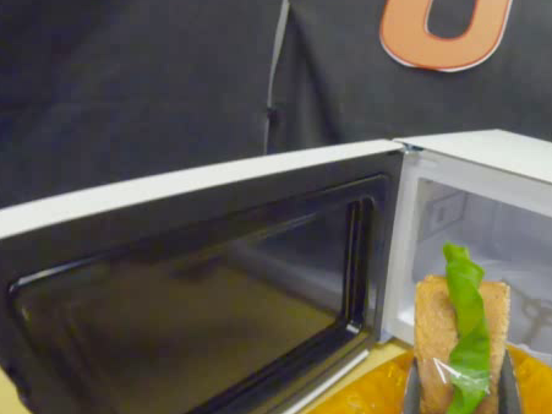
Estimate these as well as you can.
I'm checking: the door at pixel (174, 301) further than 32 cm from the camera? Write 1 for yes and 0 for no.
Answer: 0
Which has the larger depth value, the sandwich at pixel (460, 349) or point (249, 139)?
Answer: Point (249, 139)
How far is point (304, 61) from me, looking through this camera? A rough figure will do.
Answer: 85 cm
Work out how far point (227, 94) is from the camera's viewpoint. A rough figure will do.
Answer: 96 cm
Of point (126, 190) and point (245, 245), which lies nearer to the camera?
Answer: Point (126, 190)
